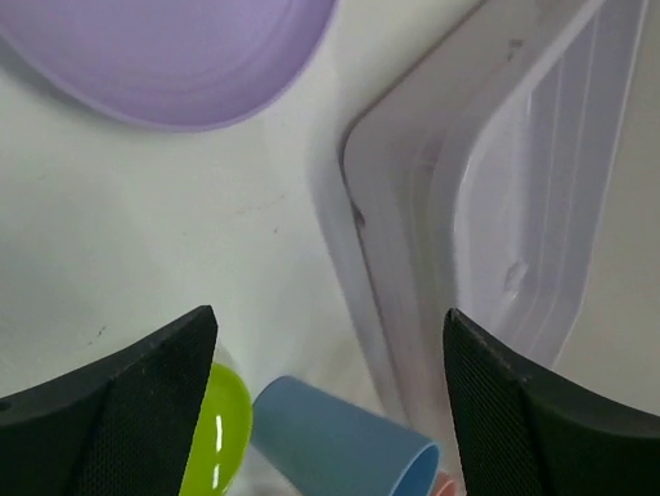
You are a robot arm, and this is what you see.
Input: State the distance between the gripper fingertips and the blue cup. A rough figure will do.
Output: 20 centimeters
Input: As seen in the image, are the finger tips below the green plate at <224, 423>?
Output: no
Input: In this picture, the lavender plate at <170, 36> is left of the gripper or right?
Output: left
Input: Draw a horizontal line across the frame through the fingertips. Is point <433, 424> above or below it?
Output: below
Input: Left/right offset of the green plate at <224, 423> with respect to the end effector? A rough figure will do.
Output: left: 8 centimeters
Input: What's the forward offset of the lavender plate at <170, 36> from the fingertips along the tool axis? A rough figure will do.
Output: 14 centimeters
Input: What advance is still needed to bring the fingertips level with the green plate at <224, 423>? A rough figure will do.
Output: 5 centimeters
